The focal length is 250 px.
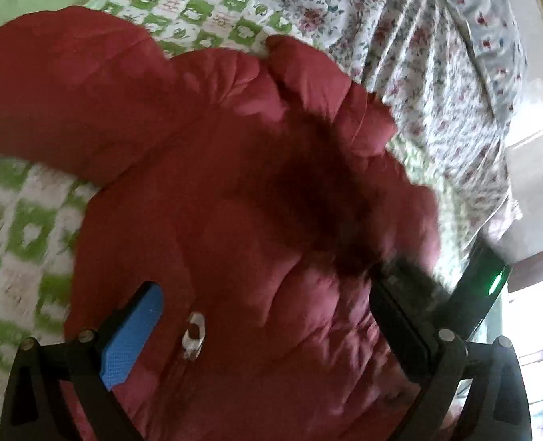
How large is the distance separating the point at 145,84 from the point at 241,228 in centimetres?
13.9

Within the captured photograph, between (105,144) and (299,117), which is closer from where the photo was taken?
(105,144)

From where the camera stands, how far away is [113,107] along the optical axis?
0.140 m

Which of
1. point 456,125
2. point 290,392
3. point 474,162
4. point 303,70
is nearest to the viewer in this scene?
point 290,392

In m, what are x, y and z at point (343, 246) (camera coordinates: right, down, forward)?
(0.074, 0.027, 0.245)

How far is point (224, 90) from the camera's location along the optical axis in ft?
0.726

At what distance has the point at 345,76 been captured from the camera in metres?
0.320

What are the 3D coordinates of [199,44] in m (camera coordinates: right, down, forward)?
(-0.096, -0.235, 0.260)

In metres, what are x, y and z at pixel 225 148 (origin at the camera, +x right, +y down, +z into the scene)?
(-0.039, -0.062, 0.202)

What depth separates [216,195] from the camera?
0.185 m

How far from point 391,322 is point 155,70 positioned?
0.746 ft

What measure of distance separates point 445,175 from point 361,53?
0.542 metres

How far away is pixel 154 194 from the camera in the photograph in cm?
16.4

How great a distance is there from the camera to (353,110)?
1.112 ft

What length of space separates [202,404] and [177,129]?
0.700 ft

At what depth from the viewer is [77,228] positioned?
145 millimetres

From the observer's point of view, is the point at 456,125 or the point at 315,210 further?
the point at 456,125

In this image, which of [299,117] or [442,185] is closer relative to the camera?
[299,117]

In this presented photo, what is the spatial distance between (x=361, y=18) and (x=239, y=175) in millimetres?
341

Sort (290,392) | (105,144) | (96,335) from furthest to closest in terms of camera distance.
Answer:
(290,392) → (105,144) → (96,335)

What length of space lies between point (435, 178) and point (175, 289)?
2.412ft

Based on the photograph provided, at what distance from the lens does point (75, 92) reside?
0.119 meters

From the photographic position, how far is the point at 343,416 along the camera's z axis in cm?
21.5
